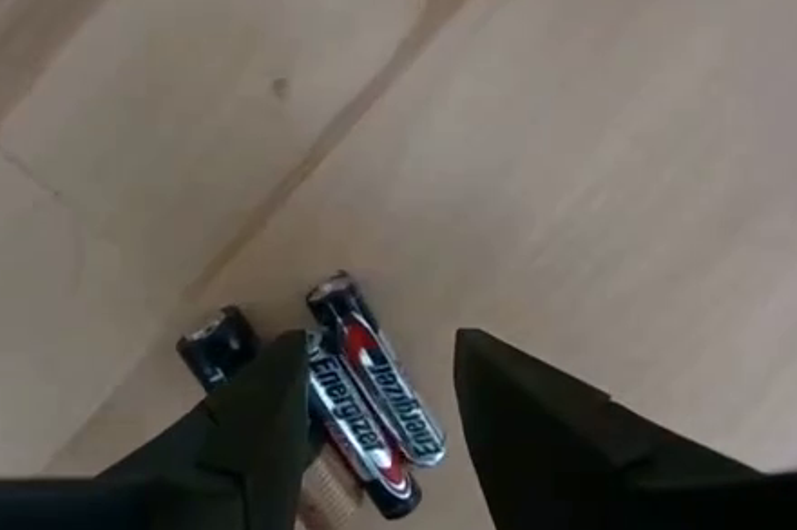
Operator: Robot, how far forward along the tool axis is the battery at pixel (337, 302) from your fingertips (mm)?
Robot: 5 mm
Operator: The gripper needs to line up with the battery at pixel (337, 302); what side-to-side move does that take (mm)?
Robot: 8 mm to the left
